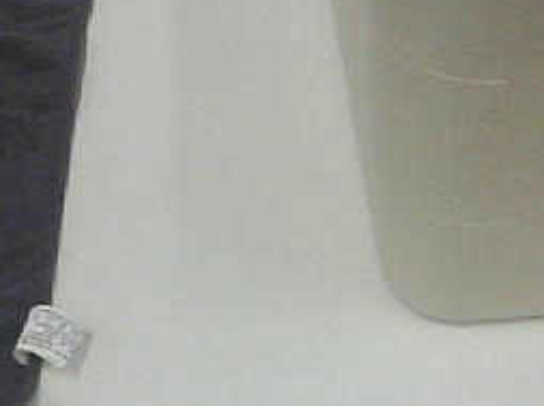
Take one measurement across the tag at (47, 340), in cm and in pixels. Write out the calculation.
Real size ≈ 2.7 cm
Opposite edges: (25, 329), (78, 356)
Apparent size = sqrt((78 - 25)^2 + (356 - 329)^2) = 59 px
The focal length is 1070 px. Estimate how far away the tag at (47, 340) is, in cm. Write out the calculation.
Distance from the camera = focal length * real size / apparent size = 1070 * 2.7 / 59 = 49.0 cm
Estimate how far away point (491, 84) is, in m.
0.35
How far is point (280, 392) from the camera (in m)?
0.46
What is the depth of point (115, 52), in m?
0.61
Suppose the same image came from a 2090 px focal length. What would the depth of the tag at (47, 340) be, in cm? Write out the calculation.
Distance from the camera = focal length * real size / apparent size = 2090 * 2.7 / 59 = 95.6 cm
